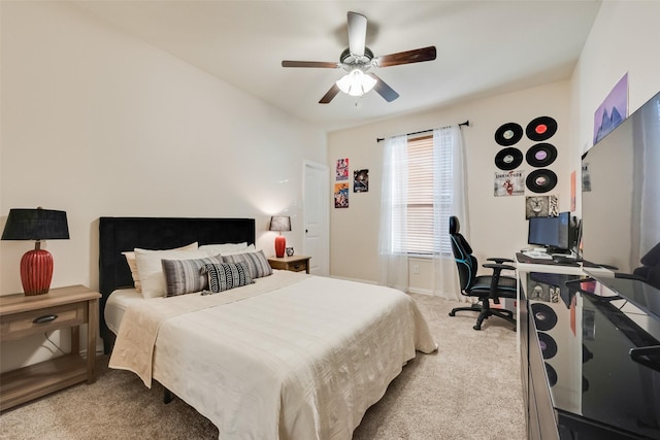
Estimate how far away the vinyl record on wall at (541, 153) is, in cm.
334.6
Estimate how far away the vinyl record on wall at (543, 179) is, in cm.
334.2
